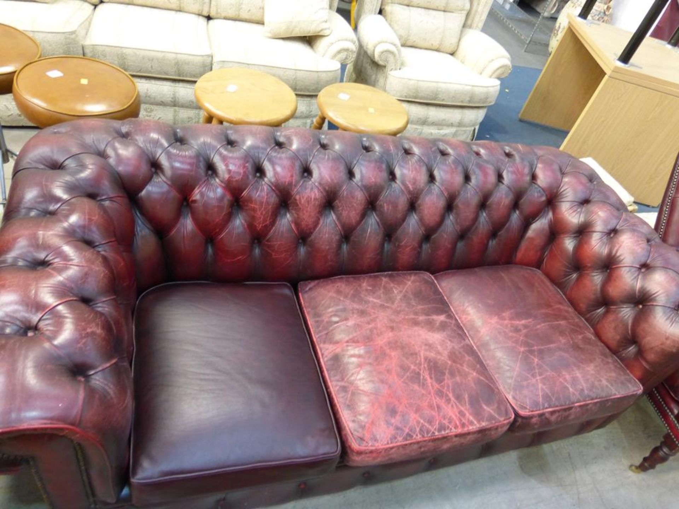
End to end, the tan leather round ottoman seen at (73, 90) spans about 0.45 meters.
Measured along its longest side, the dark red leather seat cushion seen at (399, 368) is about 0.65 meters.
Seen from the camera, the rolled leather arm seen at (483, 54) lies at a depth of 3.54 meters.
For the rolled leather arm seen at (483, 54), the width is 0.22 meters.
The breadth of the dark red leather seat cushion seen at (399, 368) is about 0.46 meters.
